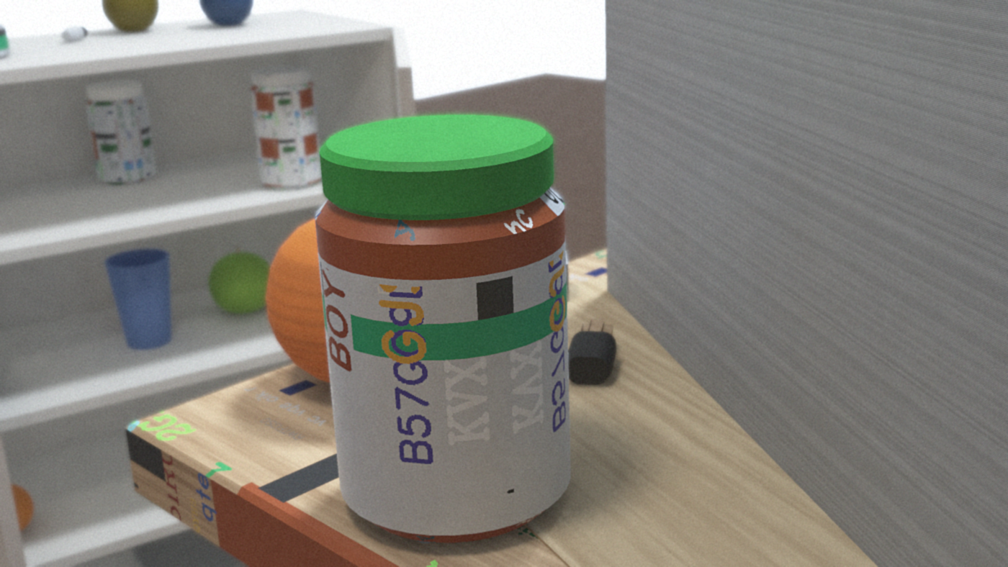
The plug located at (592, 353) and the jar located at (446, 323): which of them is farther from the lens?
The plug.
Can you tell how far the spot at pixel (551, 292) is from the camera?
31.8 cm.
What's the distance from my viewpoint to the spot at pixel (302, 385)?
43.9 cm.
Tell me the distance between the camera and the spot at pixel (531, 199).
30.8 cm.
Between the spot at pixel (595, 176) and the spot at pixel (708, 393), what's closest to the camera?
The spot at pixel (708, 393).
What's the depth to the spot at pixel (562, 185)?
427.2 cm.
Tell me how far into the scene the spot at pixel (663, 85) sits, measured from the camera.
42.6 cm.
